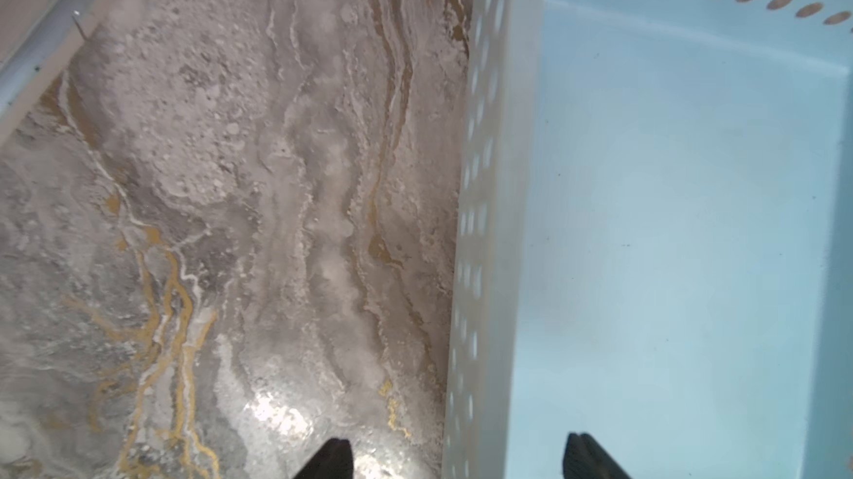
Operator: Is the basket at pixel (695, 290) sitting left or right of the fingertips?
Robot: right
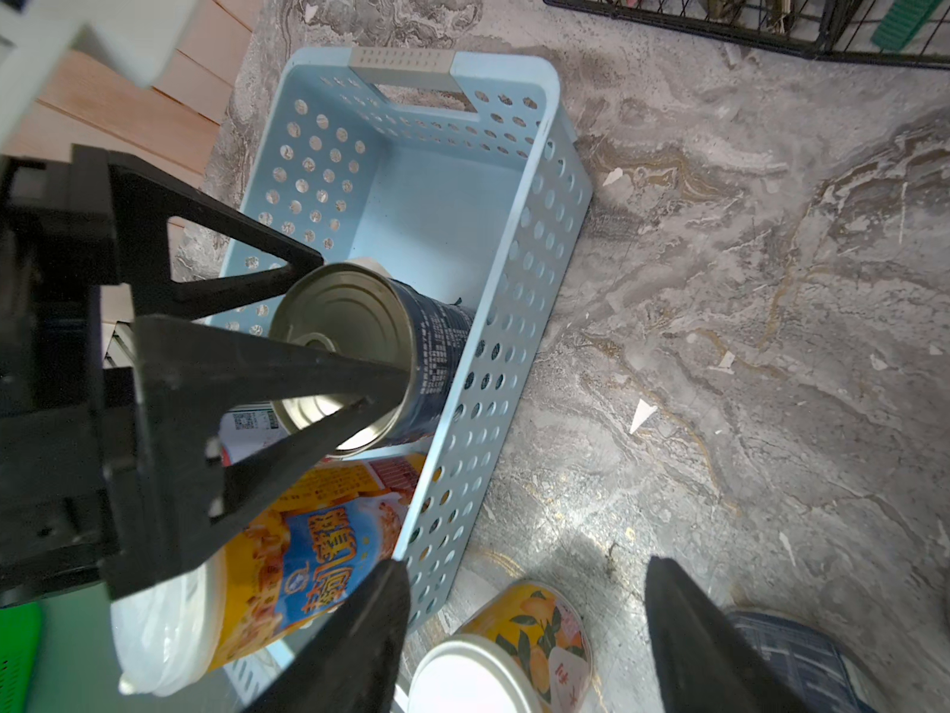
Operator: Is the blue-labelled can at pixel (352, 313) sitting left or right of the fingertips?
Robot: left
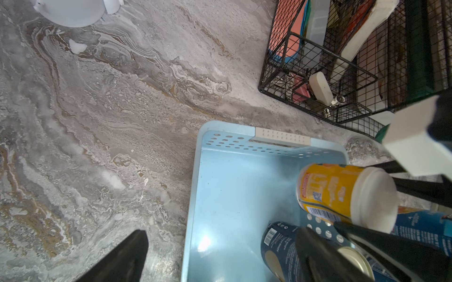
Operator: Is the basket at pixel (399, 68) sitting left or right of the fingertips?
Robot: right
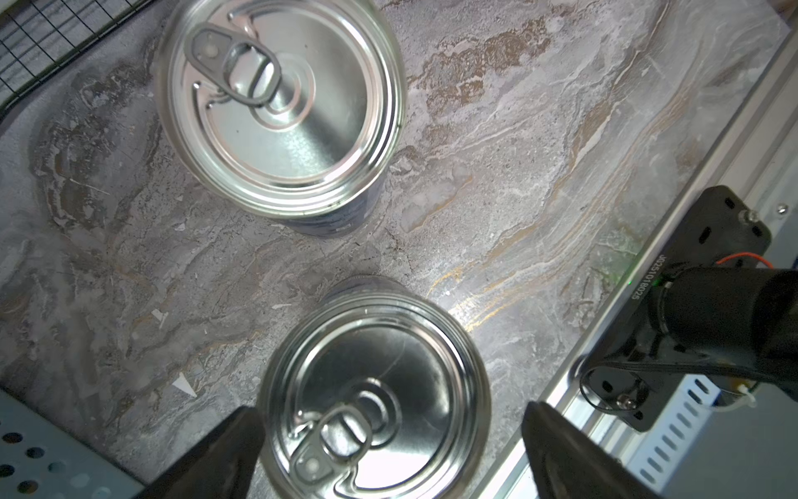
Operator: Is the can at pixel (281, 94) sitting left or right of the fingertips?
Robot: left
